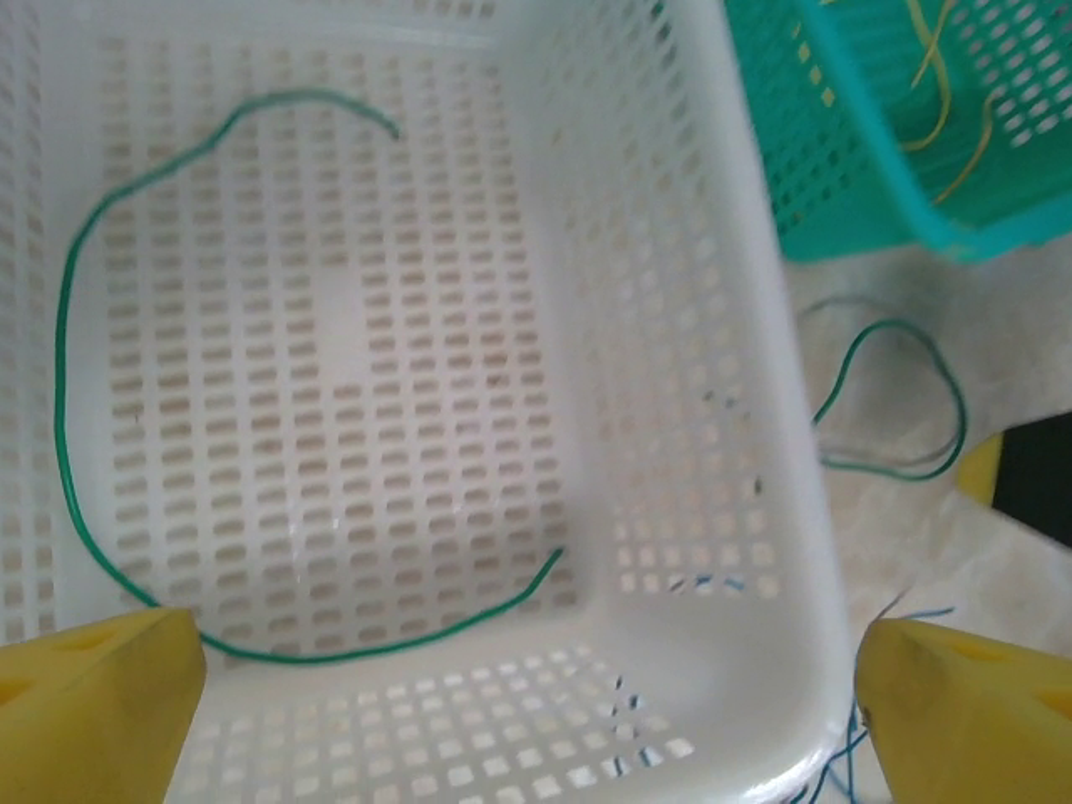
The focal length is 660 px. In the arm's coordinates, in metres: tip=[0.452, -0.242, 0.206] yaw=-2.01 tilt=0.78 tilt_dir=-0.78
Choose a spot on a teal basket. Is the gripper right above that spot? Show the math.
Teal basket: at (828, 71)
Where the gripper would land: (384, 609)
Error right in the image ≈ 0.137 m
Error up in the image ≈ 0.196 m
Image right, in the arm's axes = (cos(yaw), sin(yaw)) = (cos(-2.01), sin(-2.01)) = (-0.425, -0.905)
Image up, in the arm's axes = (-sin(yaw), cos(yaw)) = (0.905, -0.425)
Move = error right × image right + error up × image up = 0.137 × (-0.425, -0.905) + 0.196 × (0.905, -0.425) = (0.119, -0.207) m
New position = tip + move = (0.452, -0.242) + (0.119, -0.207) = (0.571, -0.449) m
Length of the move = √(0.119² + (-0.207)²) = 0.239 m
Lined up (within 0.02 m)? 0.239 ≥ 0.02, so no
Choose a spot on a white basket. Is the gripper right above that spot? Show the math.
White basket: at (381, 372)
Where the gripper would land: (384, 609)
Error right in the image ≈ -0.008 m
Error up in the image ≈ 0.093 m
Image right, in the arm's axes = (cos(yaw), sin(yaw)) = (cos(-2.01), sin(-2.01)) = (-0.425, -0.905)
Image up, in the arm's axes = (-sin(yaw), cos(yaw)) = (0.905, -0.425)
Move = error right × image right + error up × image up = -0.008 × (-0.425, -0.905) + 0.093 × (0.905, -0.425) = (0.088, -0.032) m
New position = tip + move = (0.452, -0.242) + (0.088, -0.032) = (0.540, -0.274) m
Length of the move = √(0.088² + (-0.032)²) = 0.094 m
Lined up (within 0.02 m)? 0.094 ≥ 0.02, so no
